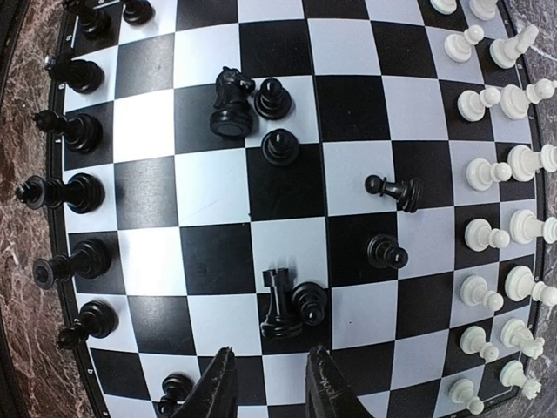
What depth would a depth sensor at the camera report for the spot at pixel [19, 275] (cm)? Answer in JSON.
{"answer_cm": 14.6}
Depth to the spot at pixel [384, 364], please. Use cm. Answer in JSON.
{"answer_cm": 12.8}
Determine the distance from the spot at pixel [19, 275] to the spot at pixel [384, 364]. Use cm. Answer in JSON.
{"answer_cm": 22.6}
Quick check: how far is the spot at pixel [124, 68] from the spot at pixel [248, 239] (cm)? Answer in JSON.
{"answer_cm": 10.4}
In this picture, how far from the camera is the spot at pixel [142, 69] (cm)? Answer in JSON.
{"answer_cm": 12.4}
